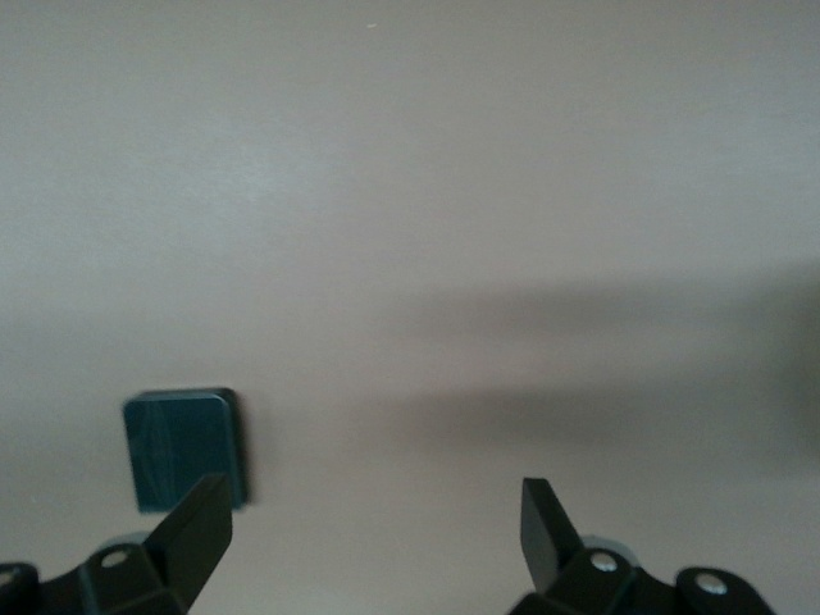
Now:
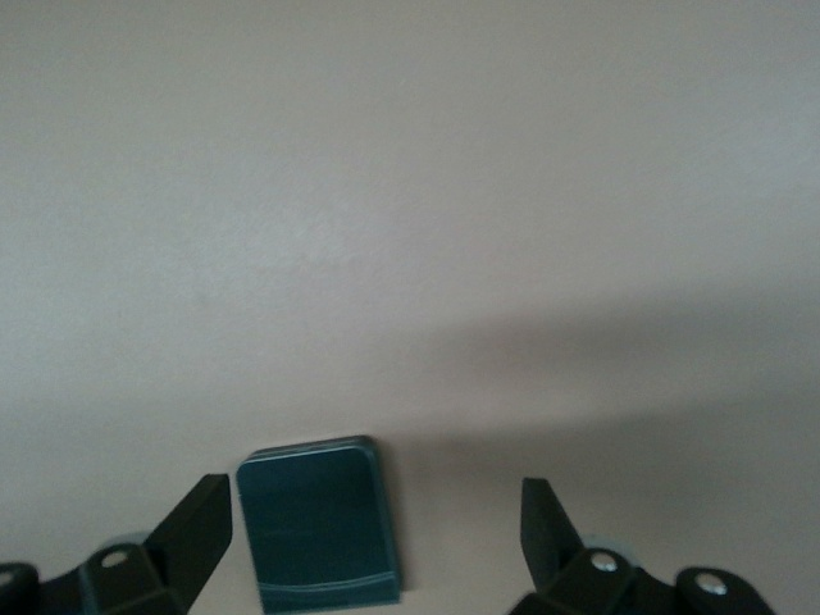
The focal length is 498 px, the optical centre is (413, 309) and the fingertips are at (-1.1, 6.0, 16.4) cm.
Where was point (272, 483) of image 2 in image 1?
[153, 419]
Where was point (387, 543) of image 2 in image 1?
[233, 470]
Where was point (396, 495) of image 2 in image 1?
[247, 437]
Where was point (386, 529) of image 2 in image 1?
[233, 460]
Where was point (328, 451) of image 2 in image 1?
[196, 398]
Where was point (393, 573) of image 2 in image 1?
[237, 490]
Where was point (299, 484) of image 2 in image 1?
[172, 421]
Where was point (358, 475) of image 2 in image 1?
[216, 419]
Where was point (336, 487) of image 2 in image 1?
[199, 426]
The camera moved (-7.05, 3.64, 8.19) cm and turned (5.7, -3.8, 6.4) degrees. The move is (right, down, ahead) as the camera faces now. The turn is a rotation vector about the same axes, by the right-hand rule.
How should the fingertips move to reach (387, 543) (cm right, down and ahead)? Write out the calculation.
Match in image 1: (233, 470)
Lens distortion: small
With the camera's turn undone = (233, 470) rotated by (-5.7, 3.8, -6.4) degrees = (285, 541)
Shift in x = 285 - 387 = -102 px
Pixels from centre = 285 - 413 = -128 px
Depth = (focal length · move right - pixels from centre · move ahead) / shift = (498 · (-7.05) - (-128) · 8.19) / (-102) = (-3510.9 - (-1048.32)) / (-102) = -2462.58 / (-102) = 24.1 cm
Right of the camera = (x - centre x) · depth / focal length = (387 - 413) · 24.1 / 498 = -1.3 cm
Down from the camera = (y - centre y) · depth / focal length = (543 - 309) · 24.1 / 498 = 11.3 cm
From the fingertips = (right, down, depth) - fingertips = (-1.3, 11.3, 24.1) - (-1.1, 6.0, 16.4) = (-0.2, 5.3, 7.7) cm
Between the fingers? no
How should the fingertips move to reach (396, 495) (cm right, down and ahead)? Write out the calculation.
Match in image 1: (247, 437)
Lens distortion: small
With the camera's turn undone = (247, 437) rotated by (-5.7, 3.8, -6.4) degrees = (296, 505)
Shift in x = 296 - 396 = -100 px
Pixels from centre = 296 - 413 = -117 px
Depth = (focal length · move right - pixels from centre · move ahead) / shift = (498 · (-7.05) - (-117) · 8.19) / (-100) = (-3510.9 - (-958.23)) / (-100) = -2552.67 / (-100) = 25.5 cm
Right of the camera = (x - centre x) · depth / focal length = (396 - 413) · 25.5 / 498 = -0.9 cm
Down from the camera = (y - centre y) · depth / focal length = (495 - 309) · 25.5 / 498 = 9.5 cm
From the fingertips = (right, down, depth) - fingertips = (-0.9, 9.5, 25.5) - (-1.1, 6.0, 16.4) = (0.2, 3.5, 9.1) cm
Between the fingers? no
